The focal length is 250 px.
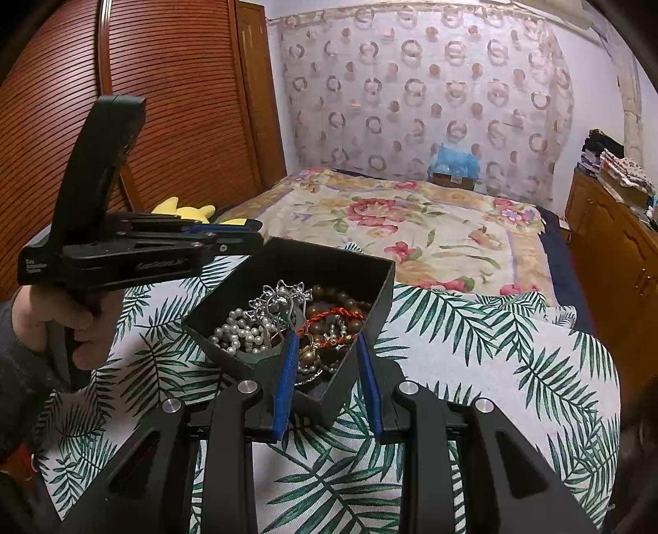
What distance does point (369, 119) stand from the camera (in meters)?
1.67

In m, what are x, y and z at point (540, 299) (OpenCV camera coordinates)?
(0.460, 0.048, 0.403)

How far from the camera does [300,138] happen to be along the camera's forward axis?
2.03 meters

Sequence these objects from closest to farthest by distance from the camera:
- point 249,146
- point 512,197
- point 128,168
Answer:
point 128,168 → point 249,146 → point 512,197

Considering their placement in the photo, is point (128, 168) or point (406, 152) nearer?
point (128, 168)

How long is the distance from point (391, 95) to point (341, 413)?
6.546 ft

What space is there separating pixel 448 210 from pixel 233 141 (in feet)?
3.50

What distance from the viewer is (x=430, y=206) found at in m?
1.02

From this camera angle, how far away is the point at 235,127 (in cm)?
104.6

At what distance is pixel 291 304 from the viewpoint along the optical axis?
0.22 m

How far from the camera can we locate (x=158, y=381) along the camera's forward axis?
0.631 feet

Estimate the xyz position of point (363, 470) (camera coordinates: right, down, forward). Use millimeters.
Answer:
(24, 128, 130)

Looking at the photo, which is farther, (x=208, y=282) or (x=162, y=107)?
(x=162, y=107)

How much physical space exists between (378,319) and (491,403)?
124 millimetres

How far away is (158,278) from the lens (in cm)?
10.6

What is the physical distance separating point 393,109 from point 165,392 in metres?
2.02

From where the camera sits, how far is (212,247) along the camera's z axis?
0.471 feet
